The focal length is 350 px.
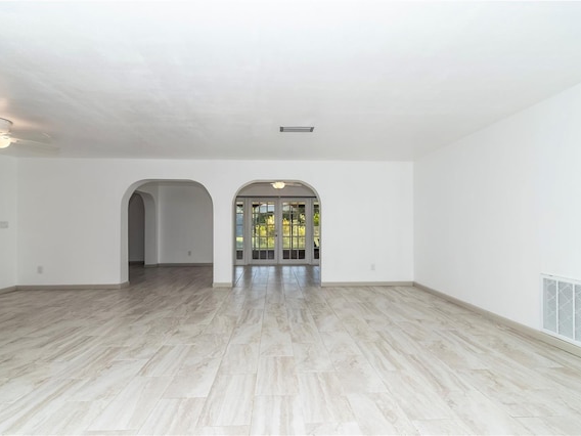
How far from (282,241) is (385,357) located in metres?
8.01

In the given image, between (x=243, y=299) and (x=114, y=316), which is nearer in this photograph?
(x=114, y=316)

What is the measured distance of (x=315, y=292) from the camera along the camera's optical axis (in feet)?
21.4

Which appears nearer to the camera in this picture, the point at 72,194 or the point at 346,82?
the point at 346,82

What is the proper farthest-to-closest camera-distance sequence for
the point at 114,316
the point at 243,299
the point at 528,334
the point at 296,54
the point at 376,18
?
the point at 243,299 → the point at 114,316 → the point at 528,334 → the point at 296,54 → the point at 376,18

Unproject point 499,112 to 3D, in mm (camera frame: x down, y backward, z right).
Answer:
(-1197, -3971, 2367)

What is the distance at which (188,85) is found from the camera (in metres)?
3.15

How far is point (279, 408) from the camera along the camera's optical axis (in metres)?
2.32

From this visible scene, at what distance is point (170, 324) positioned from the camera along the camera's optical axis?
435 cm

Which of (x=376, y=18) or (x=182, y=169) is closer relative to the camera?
(x=376, y=18)

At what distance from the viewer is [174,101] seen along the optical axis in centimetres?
358

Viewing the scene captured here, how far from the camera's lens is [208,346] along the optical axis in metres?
3.54

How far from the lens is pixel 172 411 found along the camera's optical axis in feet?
7.51

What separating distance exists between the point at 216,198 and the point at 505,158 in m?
4.81

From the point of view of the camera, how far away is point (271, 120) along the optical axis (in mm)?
4198

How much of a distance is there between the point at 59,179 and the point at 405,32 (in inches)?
267

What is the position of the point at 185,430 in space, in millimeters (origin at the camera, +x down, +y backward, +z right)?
(1250, -2084, -617)

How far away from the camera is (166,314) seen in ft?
16.0

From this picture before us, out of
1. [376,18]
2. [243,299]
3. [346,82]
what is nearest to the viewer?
[376,18]

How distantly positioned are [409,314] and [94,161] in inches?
243

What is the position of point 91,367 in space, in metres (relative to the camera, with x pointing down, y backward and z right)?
(1.27, -3.02, -1.69)

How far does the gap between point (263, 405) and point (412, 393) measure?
106cm

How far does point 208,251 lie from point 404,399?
897 cm
